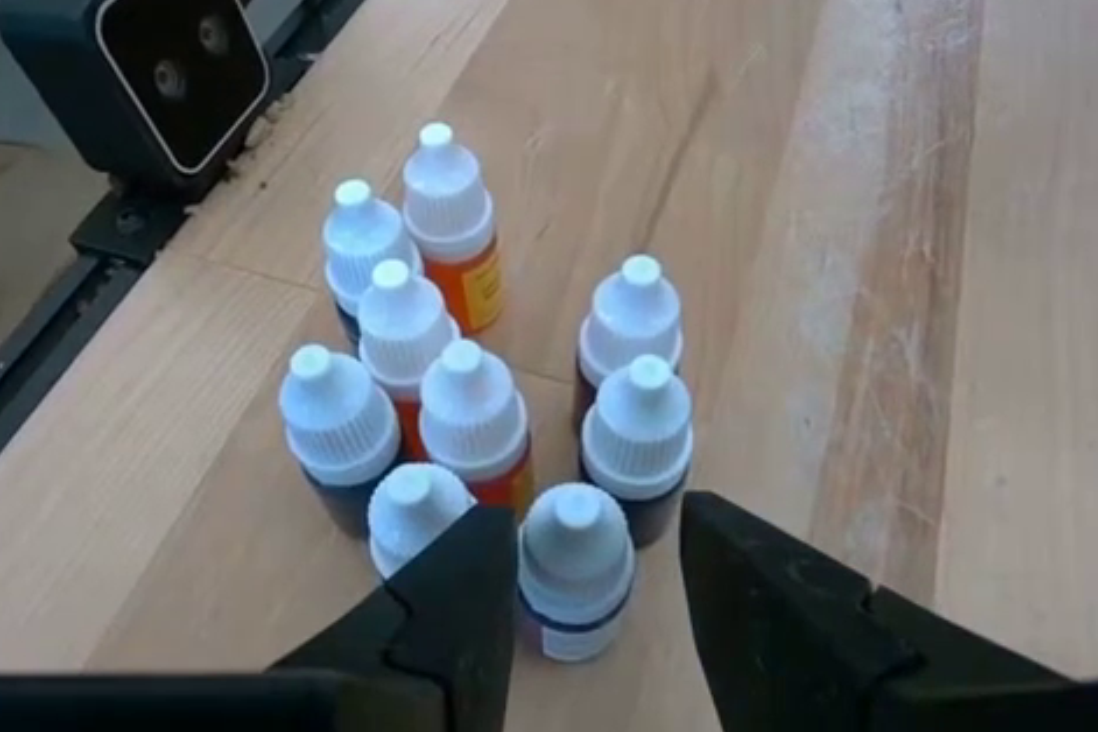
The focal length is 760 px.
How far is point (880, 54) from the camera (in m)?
0.219
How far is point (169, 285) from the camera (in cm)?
18.0
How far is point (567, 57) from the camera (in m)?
0.222
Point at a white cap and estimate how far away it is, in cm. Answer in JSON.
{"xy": [334, 402], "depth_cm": 11.4}
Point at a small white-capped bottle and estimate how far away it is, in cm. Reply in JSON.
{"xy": [635, 430], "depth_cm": 11.2}
